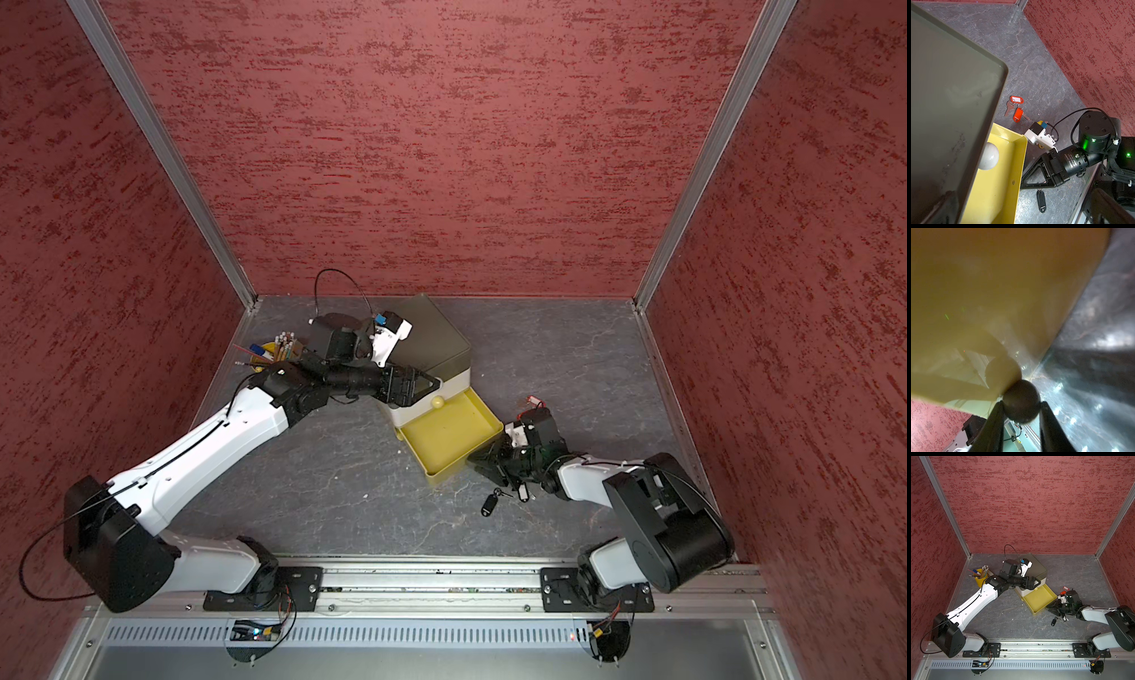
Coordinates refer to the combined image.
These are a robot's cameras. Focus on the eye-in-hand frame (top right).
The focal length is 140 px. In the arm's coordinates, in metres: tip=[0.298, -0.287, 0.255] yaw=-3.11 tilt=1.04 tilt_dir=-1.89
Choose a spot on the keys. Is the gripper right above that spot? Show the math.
Keys: at (1016, 100)
Going straight down, the gripper lands at: (1002, 195)
Offset right in the picture ≈ 0.114 m
Offset up in the picture ≈ 0.246 m
Picture right, in the arm's axes = (cos(yaw), sin(yaw)) = (cos(-3.11), sin(-3.11)) = (-1.000, -0.032)
Picture up, in the arm's axes = (-sin(yaw), cos(yaw)) = (0.032, -1.000)
Move = offset right * picture right + offset up * picture up = 0.114 * (-1.000, -0.032) + 0.246 * (0.032, -1.000) = (-0.106, -0.250) m
Goal = tip + move = (0.298, -0.287) + (-0.106, -0.250) = (0.192, -0.537) m
Length of the move = sqrt((-0.106)^2 + (-0.250)^2) = 0.272 m
Lined up (within 0.02 m)? 0.272 >= 0.02, so no
